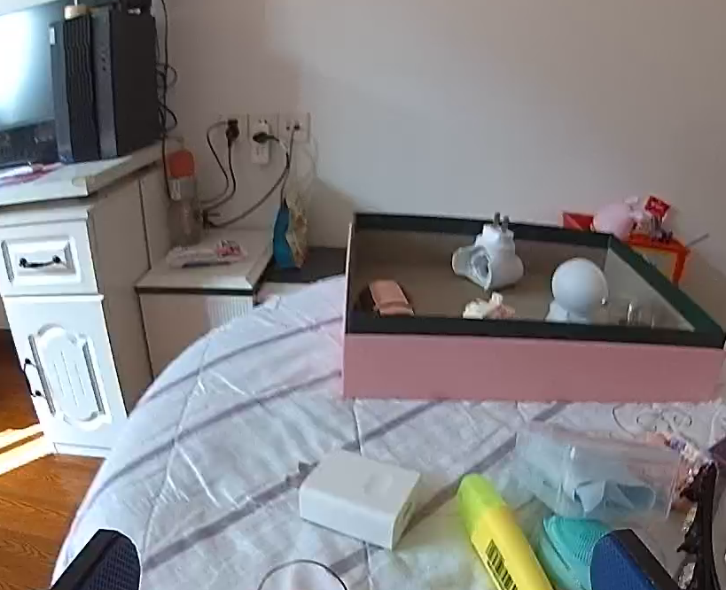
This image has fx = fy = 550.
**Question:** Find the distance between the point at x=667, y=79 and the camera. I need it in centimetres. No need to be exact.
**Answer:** Around 134 centimetres

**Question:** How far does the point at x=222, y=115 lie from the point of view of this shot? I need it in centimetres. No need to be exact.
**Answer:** Around 146 centimetres

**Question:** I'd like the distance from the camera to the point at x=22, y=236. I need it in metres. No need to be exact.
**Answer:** Around 1.02 metres

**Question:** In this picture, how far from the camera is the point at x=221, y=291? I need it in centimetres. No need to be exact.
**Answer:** Around 123 centimetres

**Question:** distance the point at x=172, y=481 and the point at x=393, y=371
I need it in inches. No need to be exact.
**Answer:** Around 6 inches

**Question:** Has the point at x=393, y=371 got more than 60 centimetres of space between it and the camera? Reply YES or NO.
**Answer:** NO

